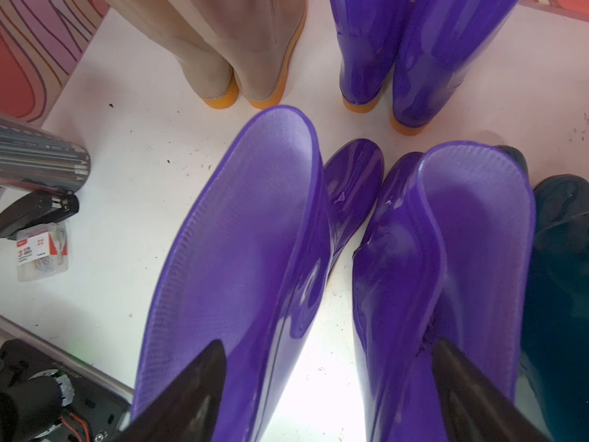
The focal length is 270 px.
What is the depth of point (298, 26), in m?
0.439
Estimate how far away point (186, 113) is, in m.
0.439
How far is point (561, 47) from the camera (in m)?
0.421
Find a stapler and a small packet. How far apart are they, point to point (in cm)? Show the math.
Stapler: pixel (37, 213), depth ≈ 38.1 cm
Small packet: pixel (41, 251), depth ≈ 38.0 cm
Offset in the image plane ≈ 5.1 cm
Depth offset = 38.1 − 38.0 = 0.1 cm
Total distance = √(offset in the image plane² + depth offset²) = √(5.1² + 0.1²) = 5.1 cm
